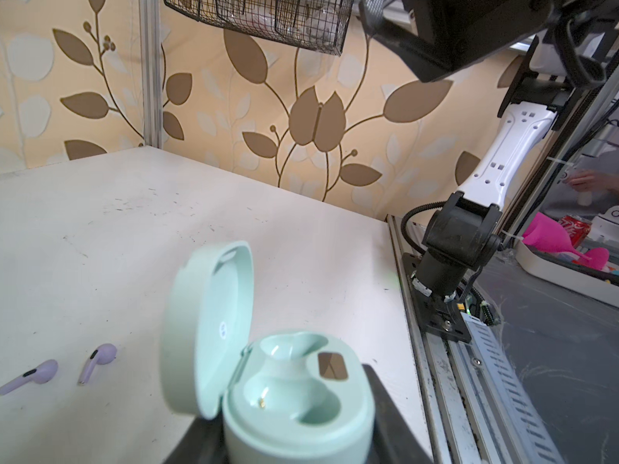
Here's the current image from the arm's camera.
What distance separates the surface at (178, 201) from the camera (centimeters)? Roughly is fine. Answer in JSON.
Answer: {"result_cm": 50}
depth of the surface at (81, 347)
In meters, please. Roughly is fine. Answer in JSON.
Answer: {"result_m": 0.23}
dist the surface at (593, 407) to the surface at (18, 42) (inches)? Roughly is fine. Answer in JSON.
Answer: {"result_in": 39}
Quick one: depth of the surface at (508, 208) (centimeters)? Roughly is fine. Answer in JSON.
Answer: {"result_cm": 68}
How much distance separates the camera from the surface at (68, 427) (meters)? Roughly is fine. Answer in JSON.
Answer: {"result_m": 0.18}
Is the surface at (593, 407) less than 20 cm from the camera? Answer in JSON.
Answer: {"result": false}
